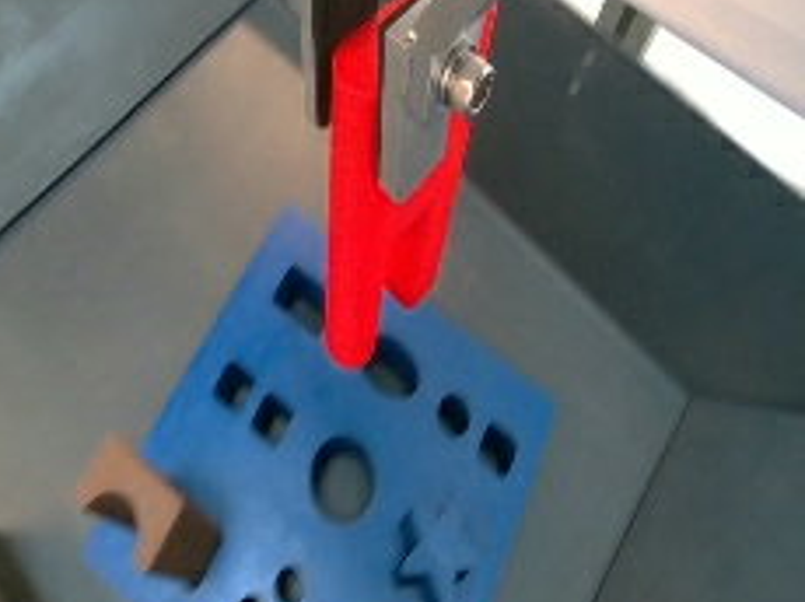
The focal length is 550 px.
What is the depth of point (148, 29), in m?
0.52
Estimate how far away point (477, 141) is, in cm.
47.4
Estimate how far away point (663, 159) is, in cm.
37.3
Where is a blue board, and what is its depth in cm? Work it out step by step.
Position in the image: (376, 509)
Opposite edges: (173, 401), (492, 590)
Apparent span = sqrt((492 - 173)^2 + (590 - 401)^2) = 371 px
Actual span: about 22.8 cm
Distance = focal length * actual span / apparent span = 550 * 22.8 / 371 = 33.8 cm
